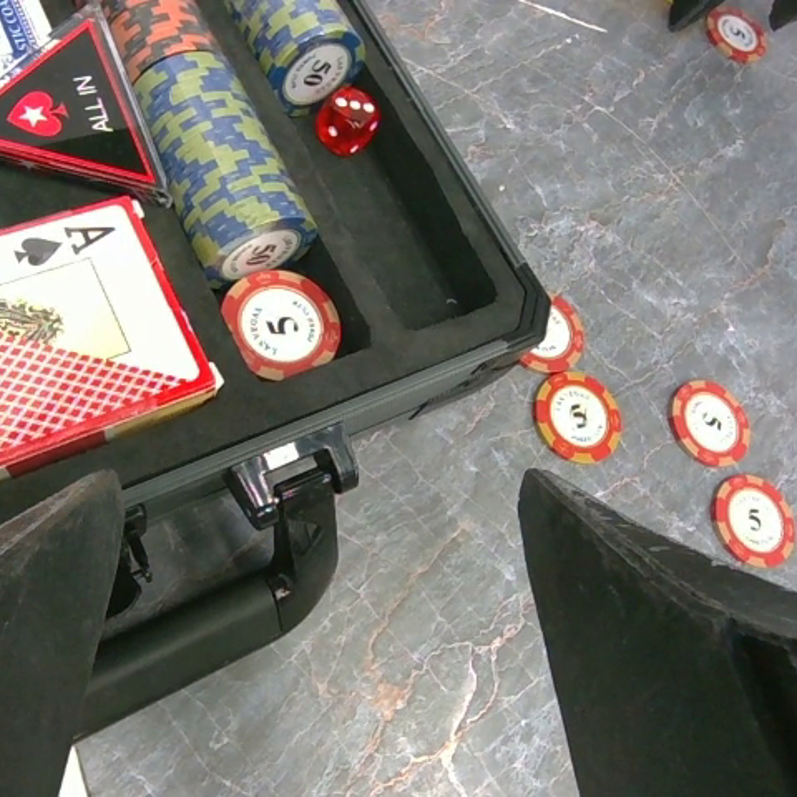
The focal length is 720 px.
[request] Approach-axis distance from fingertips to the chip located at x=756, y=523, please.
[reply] 0.070 meters
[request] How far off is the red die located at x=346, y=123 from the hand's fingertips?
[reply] 0.167 meters
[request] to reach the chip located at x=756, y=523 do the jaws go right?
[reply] yes
